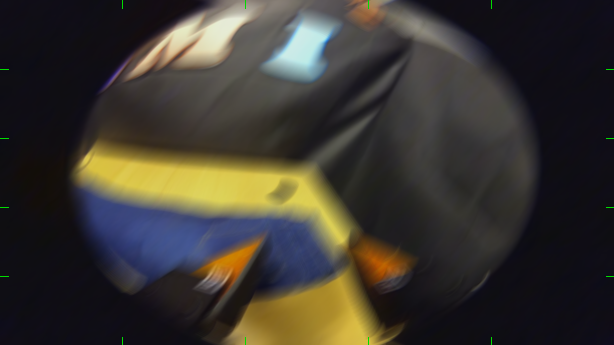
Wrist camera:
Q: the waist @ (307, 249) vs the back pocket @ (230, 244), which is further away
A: waist
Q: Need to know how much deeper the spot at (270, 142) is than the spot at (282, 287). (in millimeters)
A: 257
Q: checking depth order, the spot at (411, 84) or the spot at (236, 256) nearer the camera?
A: spot at (236, 256)
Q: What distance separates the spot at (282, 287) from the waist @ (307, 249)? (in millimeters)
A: 93
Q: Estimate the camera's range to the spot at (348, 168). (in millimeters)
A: 634
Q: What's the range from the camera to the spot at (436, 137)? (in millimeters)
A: 409
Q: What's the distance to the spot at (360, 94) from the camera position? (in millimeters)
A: 436
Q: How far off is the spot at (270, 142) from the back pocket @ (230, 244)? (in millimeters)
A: 321
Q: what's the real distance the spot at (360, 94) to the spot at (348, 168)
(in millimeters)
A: 338
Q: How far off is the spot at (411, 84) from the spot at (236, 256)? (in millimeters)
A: 793
